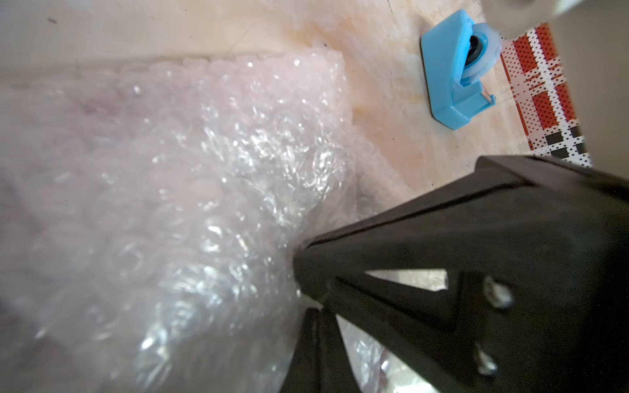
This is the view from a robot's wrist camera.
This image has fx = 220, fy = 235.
**Fingertips: closer than 2 inches to the bubble wrap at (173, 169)? Reply YES or NO.**
NO

**The blue tape dispenser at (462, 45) within 30 inches of the fingers' ends? Reply YES or NO.**
YES

